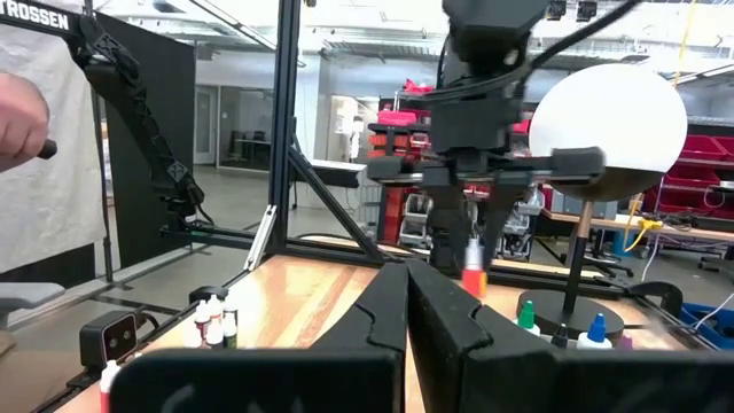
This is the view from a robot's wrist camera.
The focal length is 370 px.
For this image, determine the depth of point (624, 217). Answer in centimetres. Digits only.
214.6

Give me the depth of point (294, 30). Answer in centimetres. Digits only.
72.9

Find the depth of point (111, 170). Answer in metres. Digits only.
2.362

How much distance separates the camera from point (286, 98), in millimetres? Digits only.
748

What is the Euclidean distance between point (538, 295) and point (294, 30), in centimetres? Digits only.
67.0

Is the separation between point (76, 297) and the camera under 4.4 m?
yes

